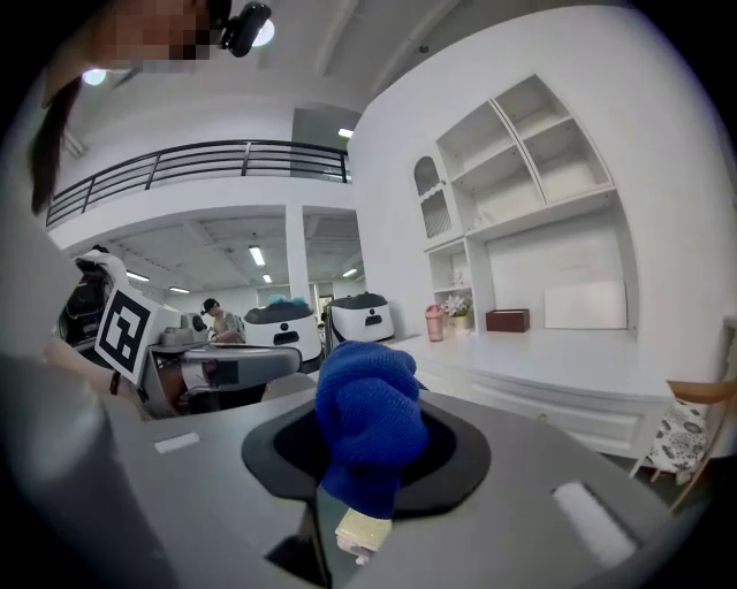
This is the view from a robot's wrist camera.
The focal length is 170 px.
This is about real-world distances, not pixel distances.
How long would a straight line from point (293, 243) to point (411, 208) be? The distance is about 142.3 cm.
Find any cloth. Give the pixel, then the depth in centimetres. (369, 429), 5.7 cm
Let me check the distance from point (293, 337) to point (442, 183). ~133.1 cm
